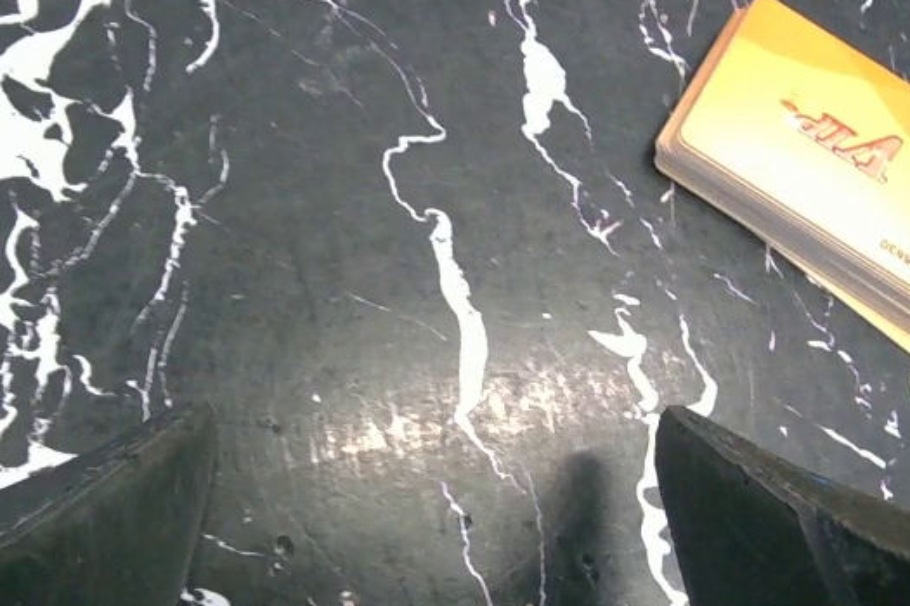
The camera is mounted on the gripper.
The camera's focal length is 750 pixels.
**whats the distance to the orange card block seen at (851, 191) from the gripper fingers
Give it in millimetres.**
121

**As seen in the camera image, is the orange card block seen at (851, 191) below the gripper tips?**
no

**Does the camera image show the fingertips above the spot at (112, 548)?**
yes

